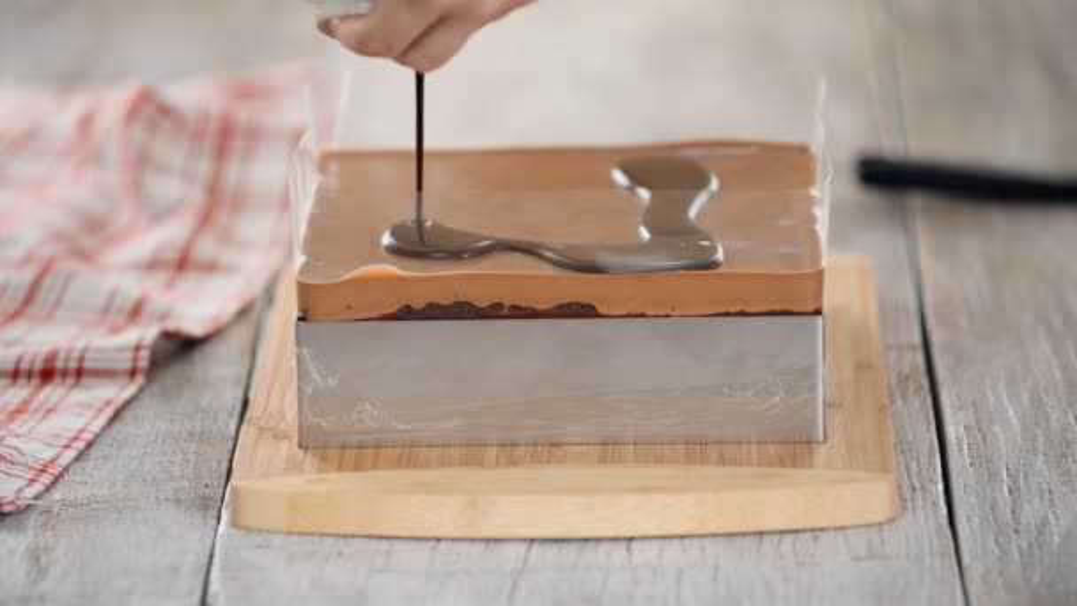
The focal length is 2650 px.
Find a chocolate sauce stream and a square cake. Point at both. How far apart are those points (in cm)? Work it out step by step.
Chocolate sauce stream: at (418, 153), depth ≈ 104.4 cm
Square cake: at (551, 310), depth ≈ 99.2 cm
Difference across the image ≈ 8.1 cm
Depth difference = 104.4 - 99.2 = 5.2 cm
Distance = √(difference across the image² + depth difference²) = √(8.1² + 5.2²) = 9.6 cm
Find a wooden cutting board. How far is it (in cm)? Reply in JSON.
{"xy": [581, 470], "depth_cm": 99.1}
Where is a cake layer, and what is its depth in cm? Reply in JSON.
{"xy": [557, 213], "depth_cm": 104.9}
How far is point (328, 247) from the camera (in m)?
1.02
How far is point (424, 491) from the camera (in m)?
0.97
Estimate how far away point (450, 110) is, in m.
1.37
